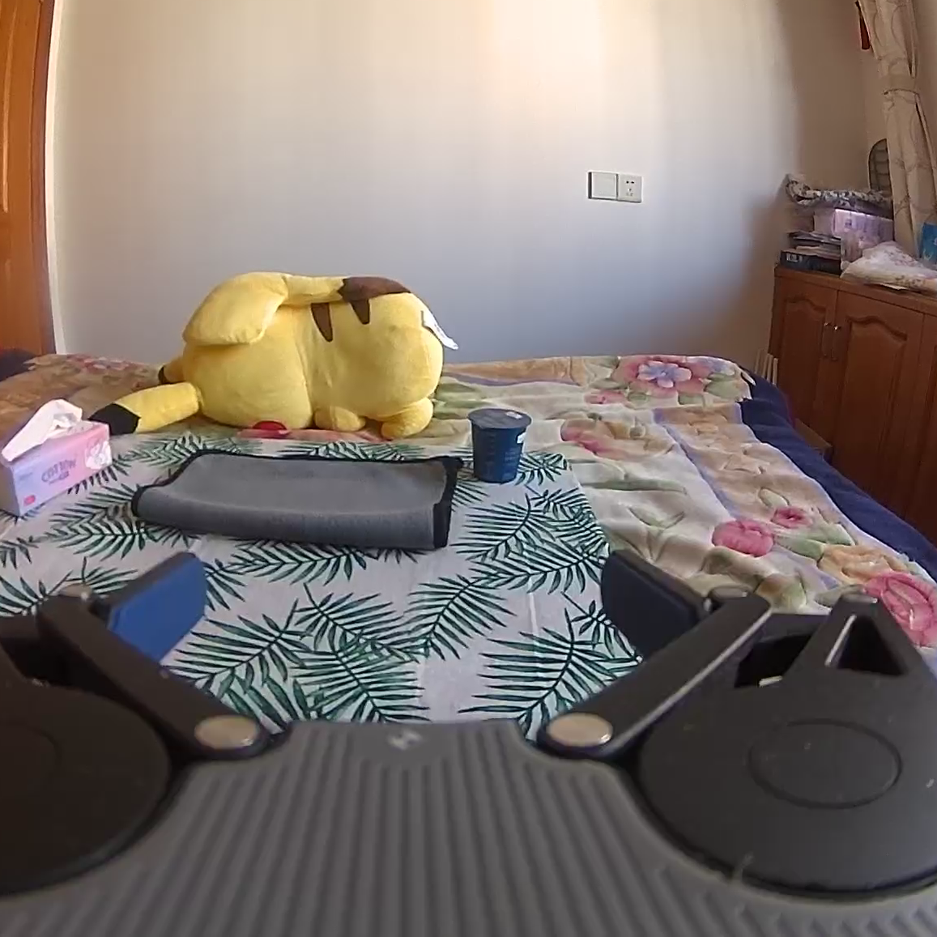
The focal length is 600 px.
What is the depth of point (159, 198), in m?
1.696
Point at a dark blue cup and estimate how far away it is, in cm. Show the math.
Pixel: (495, 427)
Opposite edges: (500, 408), (500, 482)
Size in the image = 482 - 408 = 74 px
Real size: about 7.6 cm
Distance from the camera = focal length * real size / size in the image = 600 * 7.6 / 74 = 61.6 cm
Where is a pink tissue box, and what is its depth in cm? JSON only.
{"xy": [19, 485], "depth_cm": 48.5}
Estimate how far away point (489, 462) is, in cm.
60.6
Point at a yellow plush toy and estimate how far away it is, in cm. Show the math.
Pixel: (292, 350)
Opposite edges: (273, 422), (276, 273)
Size in the image = sqrt((276 - 273)^2 + (422 - 273)^2) = 149 px
Real size: about 20.7 cm
Distance from the camera = focal length * real size / size in the image = 600 * 20.7 / 149 = 83.4 cm
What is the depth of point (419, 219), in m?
1.667
